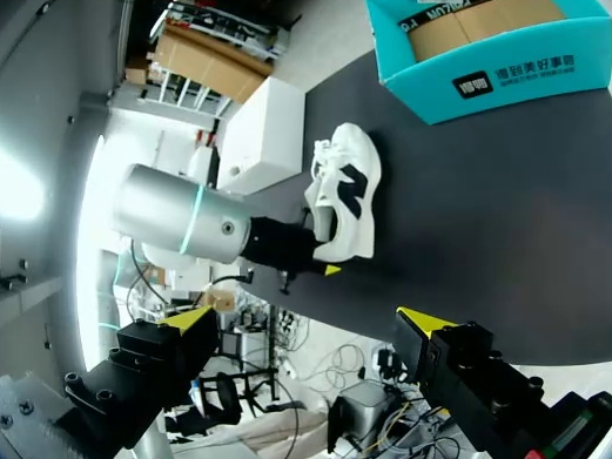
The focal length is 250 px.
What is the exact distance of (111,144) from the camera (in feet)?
12.24

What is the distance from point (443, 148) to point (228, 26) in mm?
3653

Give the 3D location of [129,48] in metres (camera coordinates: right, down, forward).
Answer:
(-3.574, -3.615, 3.023)

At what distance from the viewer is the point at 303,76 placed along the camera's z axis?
7.749 feet

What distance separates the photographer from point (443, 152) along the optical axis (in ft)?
1.24

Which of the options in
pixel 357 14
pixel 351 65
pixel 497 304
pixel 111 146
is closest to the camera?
pixel 497 304

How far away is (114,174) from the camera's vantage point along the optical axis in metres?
3.80

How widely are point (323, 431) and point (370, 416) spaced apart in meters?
0.47

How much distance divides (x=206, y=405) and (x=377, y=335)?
1951 mm

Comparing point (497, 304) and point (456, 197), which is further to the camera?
point (456, 197)

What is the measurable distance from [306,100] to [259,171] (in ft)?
0.97

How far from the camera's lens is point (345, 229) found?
431 millimetres

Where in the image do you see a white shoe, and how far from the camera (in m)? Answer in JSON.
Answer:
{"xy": [340, 200], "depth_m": 0.429}

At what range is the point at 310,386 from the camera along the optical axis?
1.66m

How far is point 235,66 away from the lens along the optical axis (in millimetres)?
2866

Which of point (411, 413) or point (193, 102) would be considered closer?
point (411, 413)

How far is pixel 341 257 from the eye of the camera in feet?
1.45

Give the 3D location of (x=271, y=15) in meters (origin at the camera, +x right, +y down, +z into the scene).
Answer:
(-0.587, -3.611, 3.025)
